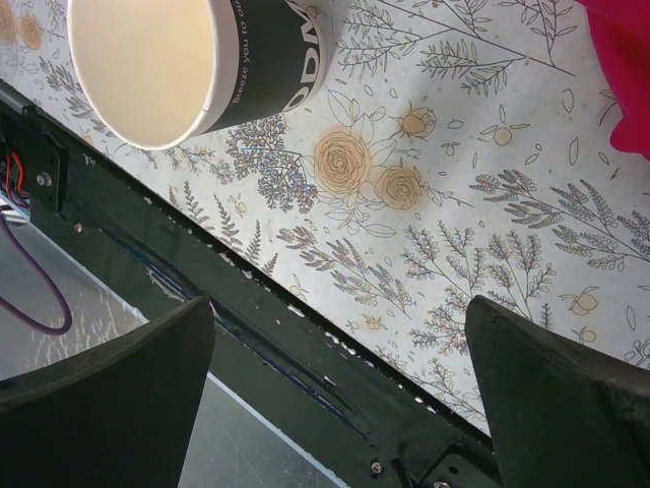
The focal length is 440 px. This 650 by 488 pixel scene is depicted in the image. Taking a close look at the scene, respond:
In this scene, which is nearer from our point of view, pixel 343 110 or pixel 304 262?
pixel 343 110

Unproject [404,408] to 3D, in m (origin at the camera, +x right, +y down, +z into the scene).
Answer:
(0.057, 0.117, 0.308)

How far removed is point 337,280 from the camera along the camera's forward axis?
1.006ft

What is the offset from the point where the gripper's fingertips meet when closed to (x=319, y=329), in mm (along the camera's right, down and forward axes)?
(-9, 44, 179)

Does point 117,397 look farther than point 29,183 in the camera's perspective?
No

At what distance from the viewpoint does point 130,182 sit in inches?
15.23

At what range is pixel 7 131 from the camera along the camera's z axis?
0.436m

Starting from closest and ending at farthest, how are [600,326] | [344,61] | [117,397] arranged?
[117,397], [600,326], [344,61]

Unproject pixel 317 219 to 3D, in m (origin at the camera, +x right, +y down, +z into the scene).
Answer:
(-0.005, -0.017, 0.300)

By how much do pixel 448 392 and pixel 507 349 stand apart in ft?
0.650

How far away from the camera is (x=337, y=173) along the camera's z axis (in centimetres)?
28.1

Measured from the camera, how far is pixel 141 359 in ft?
0.317

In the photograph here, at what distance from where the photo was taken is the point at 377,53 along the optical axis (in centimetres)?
24.6

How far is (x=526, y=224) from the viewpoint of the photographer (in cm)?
23.3

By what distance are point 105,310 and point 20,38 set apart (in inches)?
10.39

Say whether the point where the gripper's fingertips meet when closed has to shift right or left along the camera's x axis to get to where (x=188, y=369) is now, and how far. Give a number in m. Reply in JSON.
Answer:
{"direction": "left", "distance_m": 0.043}

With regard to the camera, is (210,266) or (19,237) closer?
(210,266)

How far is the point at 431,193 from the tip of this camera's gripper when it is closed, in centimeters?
13.0

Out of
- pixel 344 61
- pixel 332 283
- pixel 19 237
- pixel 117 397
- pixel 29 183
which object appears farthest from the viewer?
pixel 19 237

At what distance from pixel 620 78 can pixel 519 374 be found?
0.148m

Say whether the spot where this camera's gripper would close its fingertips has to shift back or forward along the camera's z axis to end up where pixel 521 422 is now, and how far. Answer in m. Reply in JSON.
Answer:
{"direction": "back", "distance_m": 0.049}

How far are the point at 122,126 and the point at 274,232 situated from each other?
0.449ft

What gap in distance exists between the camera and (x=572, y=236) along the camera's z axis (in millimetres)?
223

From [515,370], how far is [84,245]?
1.449ft

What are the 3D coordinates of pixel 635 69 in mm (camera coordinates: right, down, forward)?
(126, -71, 173)

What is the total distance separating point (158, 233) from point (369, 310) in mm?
201

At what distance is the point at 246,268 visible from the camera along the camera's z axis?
1.143 ft
